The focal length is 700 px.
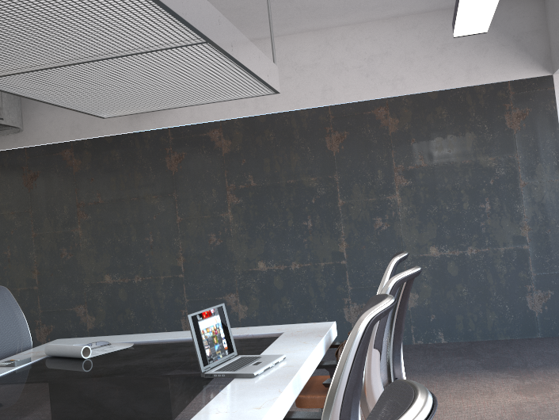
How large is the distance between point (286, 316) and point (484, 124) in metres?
2.84

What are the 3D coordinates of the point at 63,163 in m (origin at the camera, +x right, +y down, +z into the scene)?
(-2.50, -0.54, 8.02)

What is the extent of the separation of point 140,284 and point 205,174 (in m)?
1.44

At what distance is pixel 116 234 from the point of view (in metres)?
7.89

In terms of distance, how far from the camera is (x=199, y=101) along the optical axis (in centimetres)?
503

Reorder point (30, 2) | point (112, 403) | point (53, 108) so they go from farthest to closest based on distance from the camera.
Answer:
point (53, 108) > point (112, 403) > point (30, 2)

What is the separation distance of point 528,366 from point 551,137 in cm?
234

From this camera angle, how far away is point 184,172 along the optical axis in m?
7.73

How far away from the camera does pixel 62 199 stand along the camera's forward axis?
8020 mm

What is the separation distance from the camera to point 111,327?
792cm

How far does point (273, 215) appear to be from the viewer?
24.7 feet

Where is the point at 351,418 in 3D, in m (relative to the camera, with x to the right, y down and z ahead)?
(0.23, 0.65, 2.23)

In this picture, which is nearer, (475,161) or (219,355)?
(219,355)

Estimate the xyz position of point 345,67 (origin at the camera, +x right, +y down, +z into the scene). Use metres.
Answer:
(0.69, -1.49, 7.36)

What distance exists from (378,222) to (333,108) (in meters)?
1.27

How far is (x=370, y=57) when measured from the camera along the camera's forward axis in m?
7.31

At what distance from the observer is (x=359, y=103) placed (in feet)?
24.1

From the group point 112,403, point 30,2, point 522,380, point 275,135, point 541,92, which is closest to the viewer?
point 30,2

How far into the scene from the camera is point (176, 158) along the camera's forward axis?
305 inches

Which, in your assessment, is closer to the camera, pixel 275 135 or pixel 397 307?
pixel 397 307

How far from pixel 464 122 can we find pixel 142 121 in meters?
3.48

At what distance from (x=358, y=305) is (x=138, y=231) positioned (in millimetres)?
2561

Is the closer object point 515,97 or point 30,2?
point 30,2
